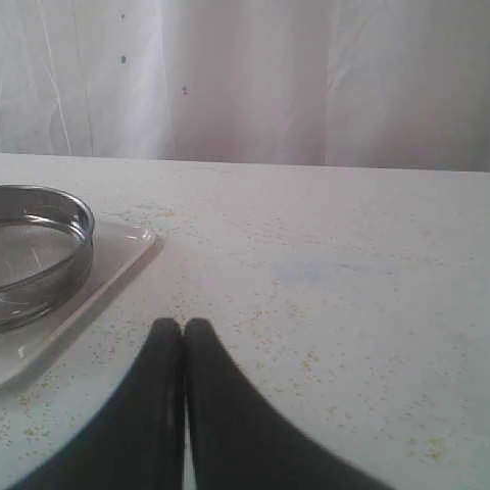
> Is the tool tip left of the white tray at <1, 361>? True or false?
false
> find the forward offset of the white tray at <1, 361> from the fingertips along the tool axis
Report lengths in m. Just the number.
0.24
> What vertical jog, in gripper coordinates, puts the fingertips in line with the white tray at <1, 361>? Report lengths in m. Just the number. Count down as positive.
0.17
